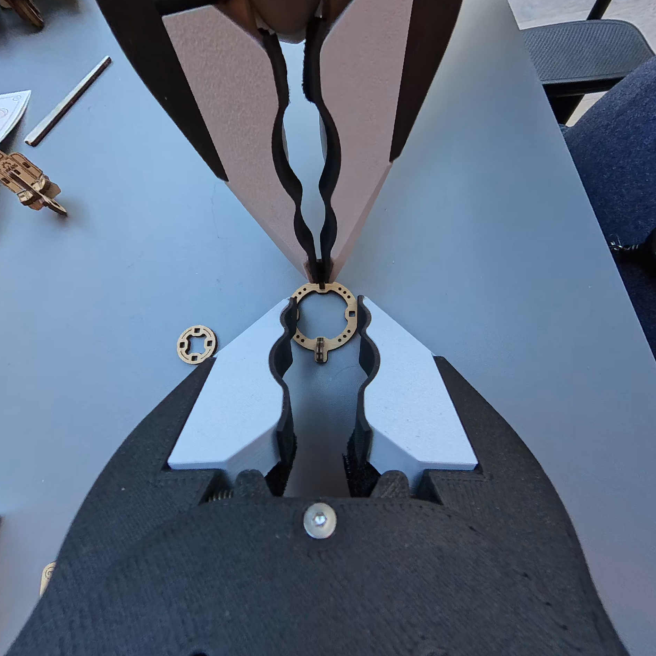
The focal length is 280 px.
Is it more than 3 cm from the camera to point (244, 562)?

yes

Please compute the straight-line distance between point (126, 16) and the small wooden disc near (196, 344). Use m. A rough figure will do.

0.13 m

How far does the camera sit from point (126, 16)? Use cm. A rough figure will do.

7 cm

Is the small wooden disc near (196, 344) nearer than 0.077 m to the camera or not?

no

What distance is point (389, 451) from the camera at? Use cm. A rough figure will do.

7 cm

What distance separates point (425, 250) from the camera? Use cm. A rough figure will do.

16 cm

